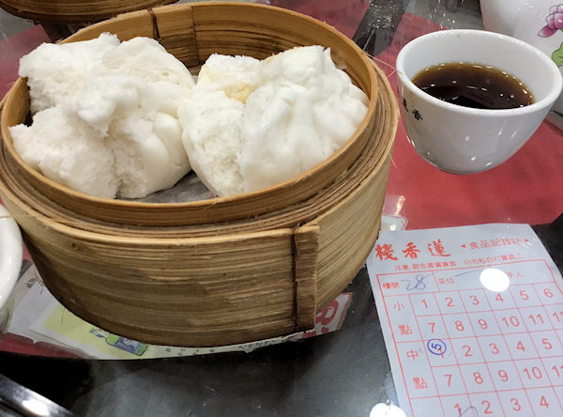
[request] What is the real-world size of the dark tea in cup at its longest?
[a] 6.0 cm [b] 12.3 cm [c] 2.9 cm
[reply] a
[request] How long is the fluffy steamed bun located at (266, 117), measured along its longest visible side?
[a] 7.6 cm [b] 22.8 cm [c] 13.2 cm
[reply] a
[request] checking depth order, the fluffy steamed bun located at (266, 117) or the dark tea in cup nearer the camera?
[a] the dark tea in cup [b] the fluffy steamed bun
[reply] b
